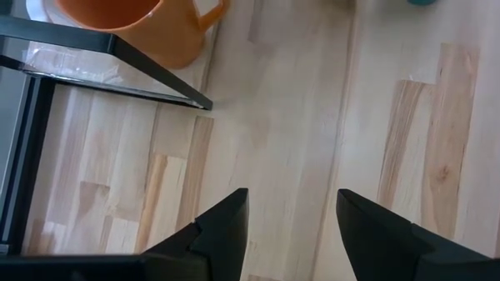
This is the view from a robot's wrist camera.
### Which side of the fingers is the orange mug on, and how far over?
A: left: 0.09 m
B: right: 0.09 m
A

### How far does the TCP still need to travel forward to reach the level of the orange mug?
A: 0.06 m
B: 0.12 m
B

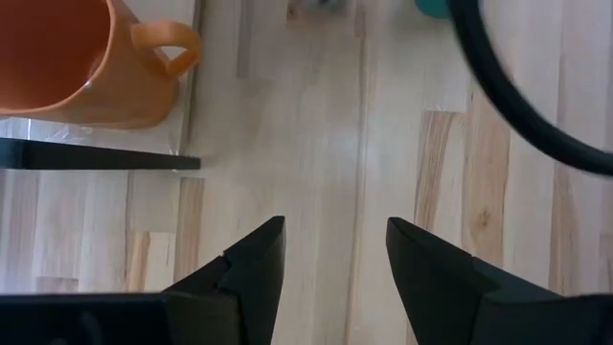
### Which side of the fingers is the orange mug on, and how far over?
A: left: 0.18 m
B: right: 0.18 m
A

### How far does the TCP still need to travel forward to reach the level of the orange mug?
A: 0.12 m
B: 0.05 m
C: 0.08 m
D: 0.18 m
A

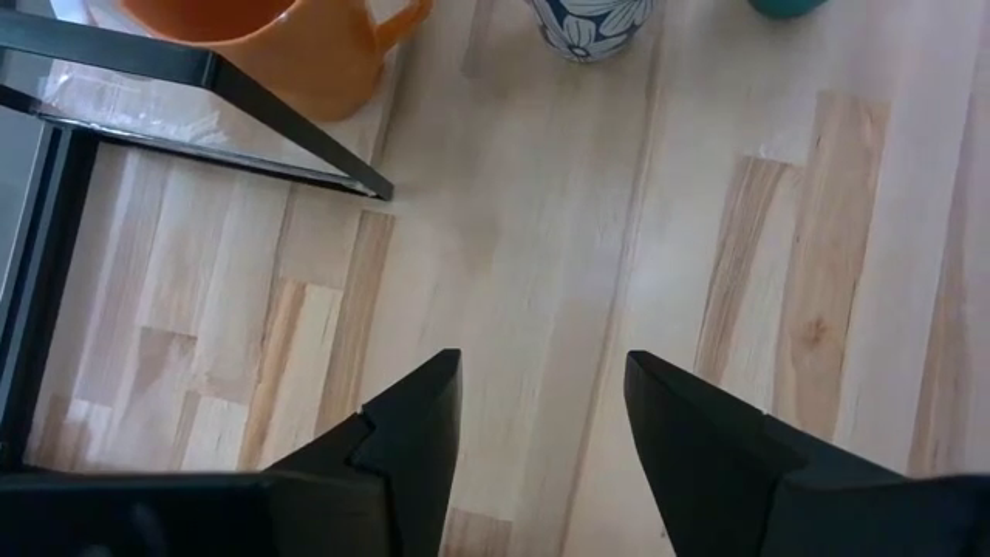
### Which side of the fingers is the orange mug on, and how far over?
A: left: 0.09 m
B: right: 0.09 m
A

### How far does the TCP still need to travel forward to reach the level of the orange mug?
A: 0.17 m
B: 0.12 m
B

